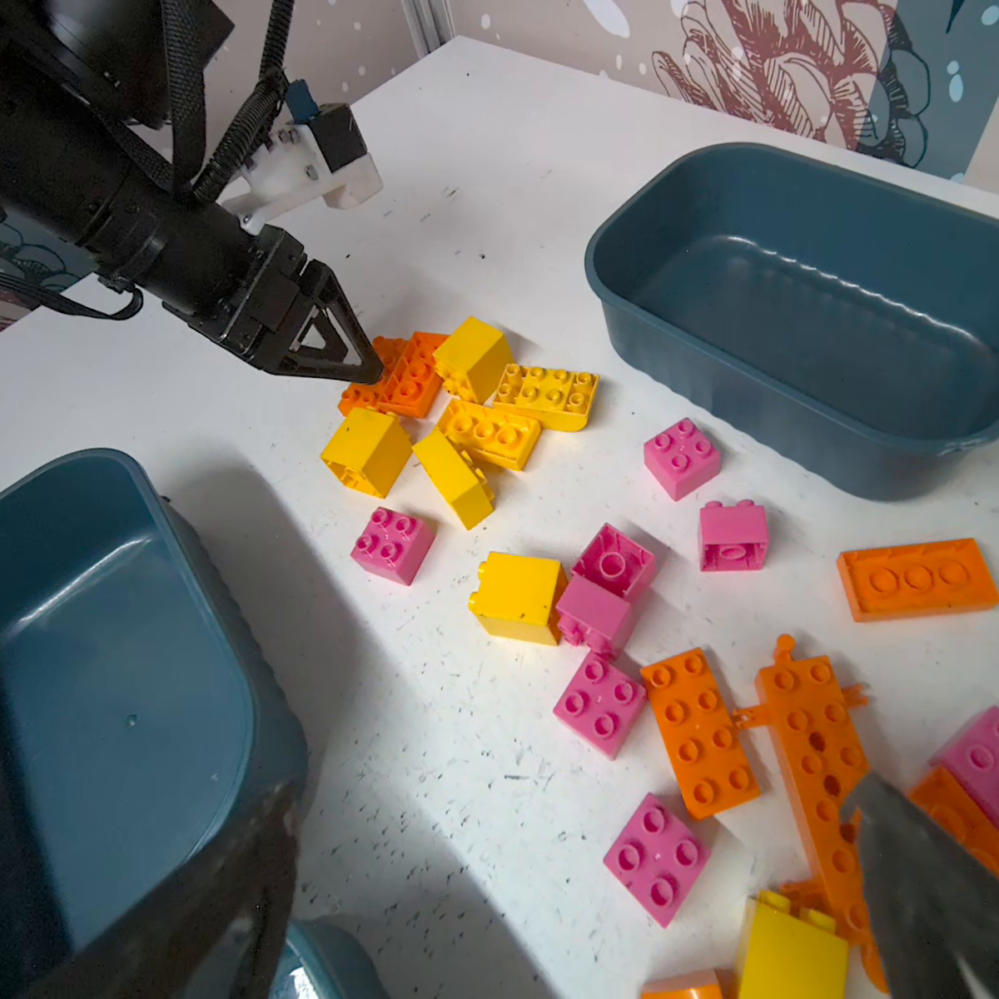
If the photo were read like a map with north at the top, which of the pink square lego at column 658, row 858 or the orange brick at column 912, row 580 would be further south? The pink square lego
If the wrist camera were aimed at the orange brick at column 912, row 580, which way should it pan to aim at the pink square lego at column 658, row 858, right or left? Left
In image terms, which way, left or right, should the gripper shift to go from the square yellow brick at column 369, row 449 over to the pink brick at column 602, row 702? Right
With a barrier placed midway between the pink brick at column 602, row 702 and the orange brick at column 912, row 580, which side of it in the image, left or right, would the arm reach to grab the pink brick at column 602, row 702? Left
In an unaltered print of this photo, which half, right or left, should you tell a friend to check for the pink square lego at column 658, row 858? Right
